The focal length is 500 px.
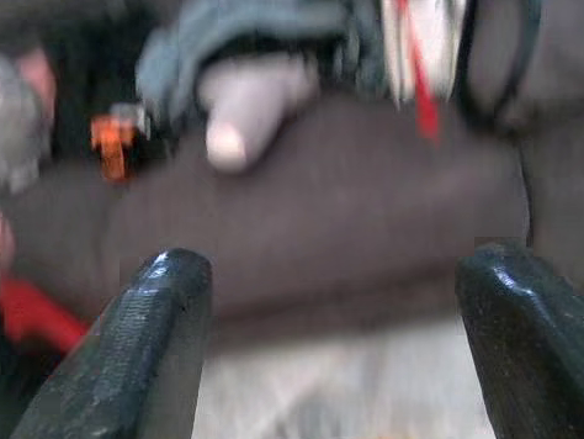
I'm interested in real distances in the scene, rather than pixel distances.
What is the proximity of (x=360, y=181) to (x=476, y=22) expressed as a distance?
282 millimetres

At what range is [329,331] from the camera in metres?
0.95

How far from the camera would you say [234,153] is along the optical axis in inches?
28.69

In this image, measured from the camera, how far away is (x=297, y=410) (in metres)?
0.95

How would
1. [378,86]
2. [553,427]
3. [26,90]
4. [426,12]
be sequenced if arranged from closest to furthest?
1. [553,427]
2. [426,12]
3. [378,86]
4. [26,90]

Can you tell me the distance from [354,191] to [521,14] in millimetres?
322

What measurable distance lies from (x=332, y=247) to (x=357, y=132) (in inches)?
7.30

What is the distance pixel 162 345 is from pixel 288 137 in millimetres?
784

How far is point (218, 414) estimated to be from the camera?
39.44 inches

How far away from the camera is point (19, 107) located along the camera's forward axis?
3.205ft

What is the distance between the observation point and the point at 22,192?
3.471ft

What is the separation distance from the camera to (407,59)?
2.550 feet

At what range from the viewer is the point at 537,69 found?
0.61 metres

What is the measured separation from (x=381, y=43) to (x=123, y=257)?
56.4 centimetres

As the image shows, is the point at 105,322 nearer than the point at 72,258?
Yes

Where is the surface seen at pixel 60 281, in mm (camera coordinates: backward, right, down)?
(-878, -406, 110)

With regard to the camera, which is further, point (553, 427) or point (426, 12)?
point (426, 12)

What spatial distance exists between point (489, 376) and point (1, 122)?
107.5 cm

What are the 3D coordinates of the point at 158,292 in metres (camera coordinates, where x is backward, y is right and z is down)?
(-0.077, -0.021, 0.011)

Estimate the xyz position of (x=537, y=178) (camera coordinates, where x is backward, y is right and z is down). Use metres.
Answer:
(-0.721, 0.357, -0.060)

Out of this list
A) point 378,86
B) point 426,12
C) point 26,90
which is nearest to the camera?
point 426,12

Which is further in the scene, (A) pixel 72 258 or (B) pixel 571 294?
(A) pixel 72 258

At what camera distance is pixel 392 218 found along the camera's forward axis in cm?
74.8
